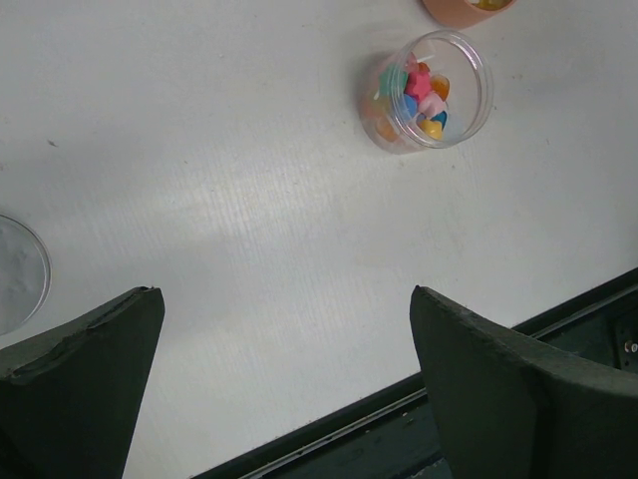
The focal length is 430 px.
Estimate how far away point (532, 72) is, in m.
0.413
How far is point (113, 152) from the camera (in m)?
0.306
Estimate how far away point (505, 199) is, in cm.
41.6
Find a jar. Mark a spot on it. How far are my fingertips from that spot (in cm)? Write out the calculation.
Where the fingertips would meet: pixel (284, 297), depth ≈ 14.9 cm
Jar: pixel (442, 52), depth ≈ 34.1 cm
Ahead = object depth - fingertip depth = 34.1 - 14.9 = 19.2 cm
Right of the fingertips ≈ 12.3 cm
Down from the fingertips ≈ -17.0 cm
Distance = sqrt(ahead^2 + right^2 + down^2) = sqrt(19.2^2 + 12.3^2 + (-17.0)^2) = 28.4 cm
